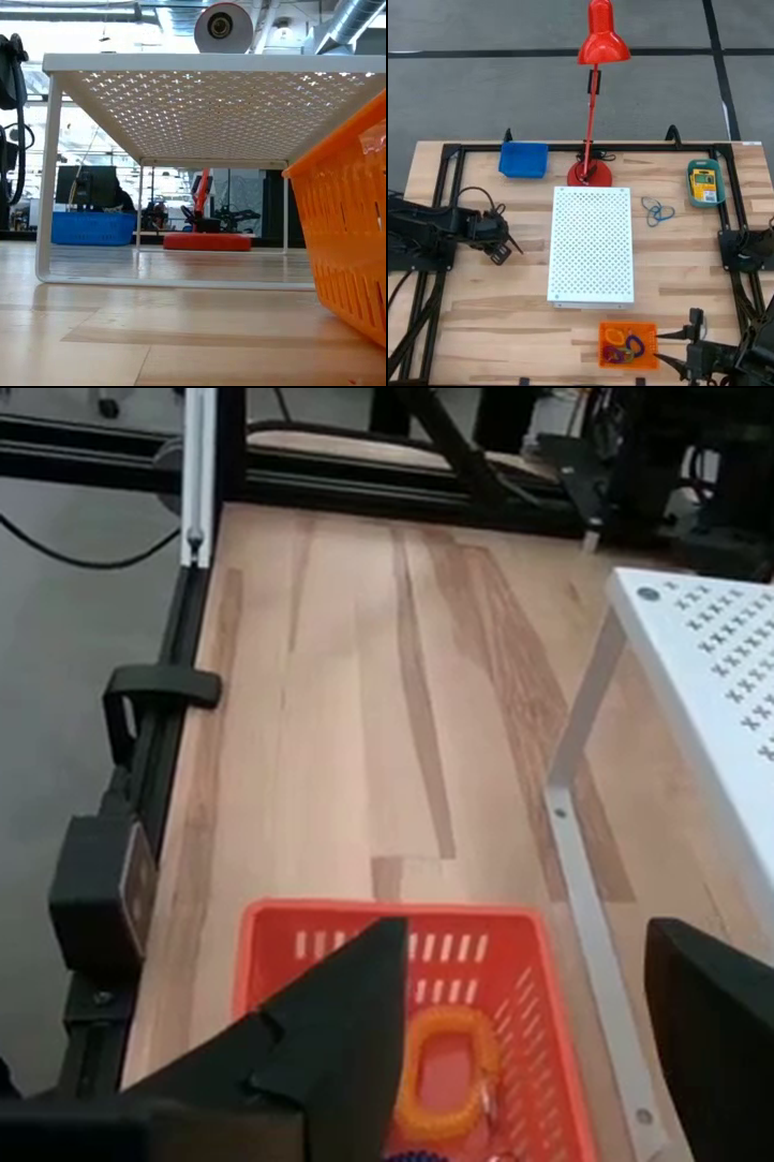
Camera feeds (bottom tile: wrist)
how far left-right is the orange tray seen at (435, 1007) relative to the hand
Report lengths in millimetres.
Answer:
left 19 millimetres
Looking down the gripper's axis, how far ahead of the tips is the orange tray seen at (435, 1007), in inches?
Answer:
6 inches
